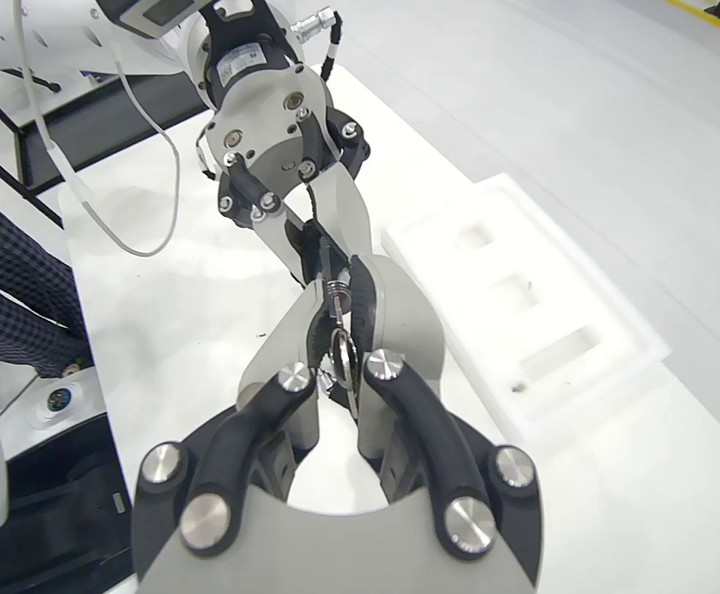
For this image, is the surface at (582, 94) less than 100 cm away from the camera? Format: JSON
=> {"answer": false}
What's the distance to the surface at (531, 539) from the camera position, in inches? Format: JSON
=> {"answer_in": 2.8}
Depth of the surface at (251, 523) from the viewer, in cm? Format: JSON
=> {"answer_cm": 6.1}
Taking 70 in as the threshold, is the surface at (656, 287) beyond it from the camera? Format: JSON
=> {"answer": false}
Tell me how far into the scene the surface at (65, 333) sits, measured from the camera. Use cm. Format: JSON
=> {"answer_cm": 92.9}
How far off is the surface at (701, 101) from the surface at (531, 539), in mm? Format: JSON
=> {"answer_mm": 2260}
